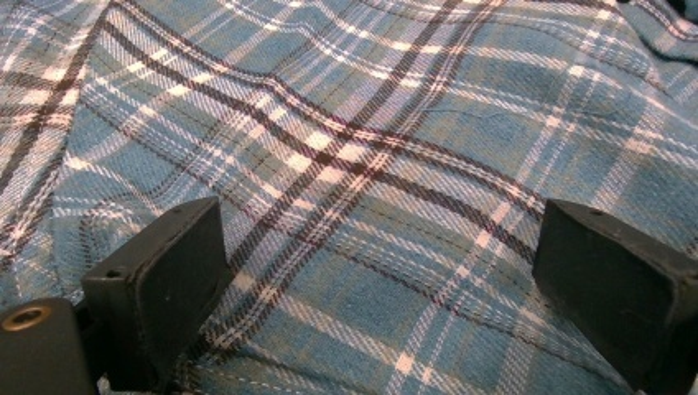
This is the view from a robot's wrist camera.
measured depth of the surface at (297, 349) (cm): 8
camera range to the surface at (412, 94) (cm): 12
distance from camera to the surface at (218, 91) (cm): 12
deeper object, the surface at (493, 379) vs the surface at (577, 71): surface at (577, 71)
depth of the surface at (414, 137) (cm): 11
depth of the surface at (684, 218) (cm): 9
